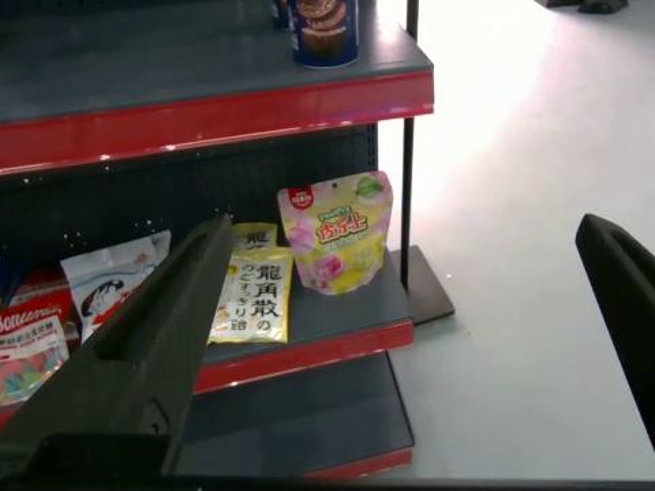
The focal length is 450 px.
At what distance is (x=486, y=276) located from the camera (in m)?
1.550

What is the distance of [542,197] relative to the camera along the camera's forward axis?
1.835 m

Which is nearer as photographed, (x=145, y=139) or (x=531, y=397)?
(x=145, y=139)

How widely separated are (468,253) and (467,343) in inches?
15.64

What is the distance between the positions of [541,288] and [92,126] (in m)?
1.455

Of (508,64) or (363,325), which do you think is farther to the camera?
(508,64)

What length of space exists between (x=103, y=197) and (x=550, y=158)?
188.5cm

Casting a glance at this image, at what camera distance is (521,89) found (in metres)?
2.454

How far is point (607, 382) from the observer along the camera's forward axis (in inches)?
48.78

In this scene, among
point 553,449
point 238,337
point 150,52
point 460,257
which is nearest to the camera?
point 150,52

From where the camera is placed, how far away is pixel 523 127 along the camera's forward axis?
220.0 centimetres

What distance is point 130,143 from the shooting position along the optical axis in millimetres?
419

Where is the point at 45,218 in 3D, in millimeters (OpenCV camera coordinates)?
(-498, -47, 848)

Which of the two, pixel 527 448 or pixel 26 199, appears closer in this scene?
pixel 26 199

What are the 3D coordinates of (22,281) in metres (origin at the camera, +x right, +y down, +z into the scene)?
(-0.539, 0.065, 0.854)

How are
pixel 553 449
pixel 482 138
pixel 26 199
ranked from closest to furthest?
pixel 26 199, pixel 553 449, pixel 482 138

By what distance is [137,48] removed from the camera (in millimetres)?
512

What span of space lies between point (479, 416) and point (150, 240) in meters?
0.940

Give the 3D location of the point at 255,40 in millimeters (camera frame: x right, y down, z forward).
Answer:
(-78, -226, 506)

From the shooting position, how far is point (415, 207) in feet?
5.983

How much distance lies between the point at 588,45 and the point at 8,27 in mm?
3225

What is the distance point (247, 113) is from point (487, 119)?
2.124 m

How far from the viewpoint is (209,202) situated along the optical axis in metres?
0.886
